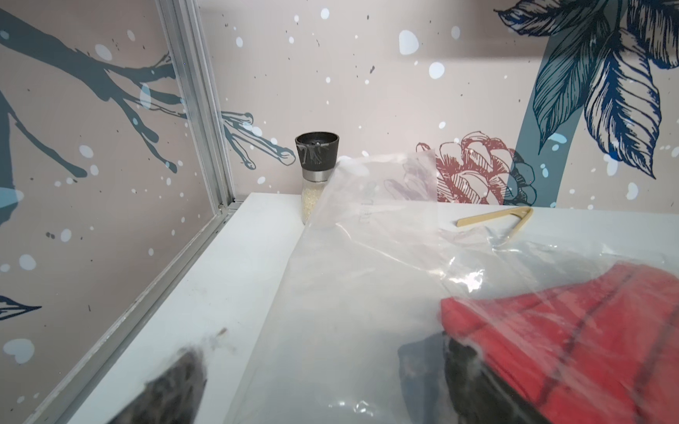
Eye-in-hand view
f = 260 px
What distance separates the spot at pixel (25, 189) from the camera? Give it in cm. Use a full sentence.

From the lens, the spot at pixel (25, 189) is about 22.8 cm away.

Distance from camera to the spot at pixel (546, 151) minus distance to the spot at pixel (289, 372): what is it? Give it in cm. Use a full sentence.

The front-to-back separation from the spot at pixel (289, 372) back to the spot at pixel (546, 151) is 24.0 cm.

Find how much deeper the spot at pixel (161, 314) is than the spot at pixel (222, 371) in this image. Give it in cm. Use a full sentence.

The additional distance from the camera to the spot at pixel (161, 314), beyond the spot at pixel (222, 371), is 4.8 cm.

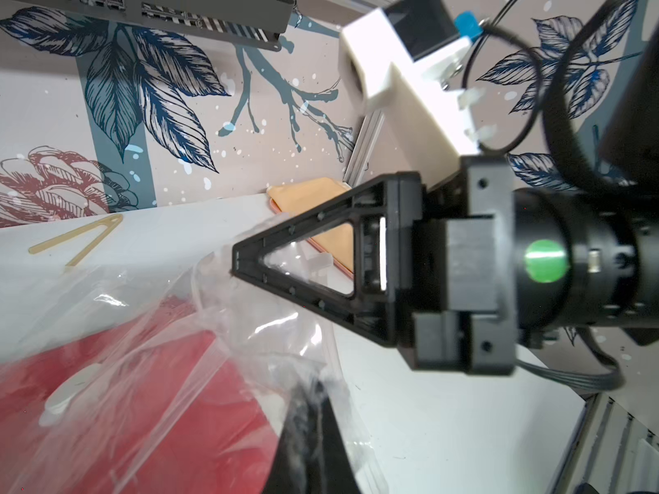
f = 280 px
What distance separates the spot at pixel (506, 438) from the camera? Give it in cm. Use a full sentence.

From the lens, the spot at pixel (506, 438) is about 44.1 cm away.

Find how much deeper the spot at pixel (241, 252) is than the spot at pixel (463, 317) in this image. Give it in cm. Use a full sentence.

The additional distance from the camera to the spot at pixel (241, 252), beyond the spot at pixel (463, 317), is 3.9 cm.

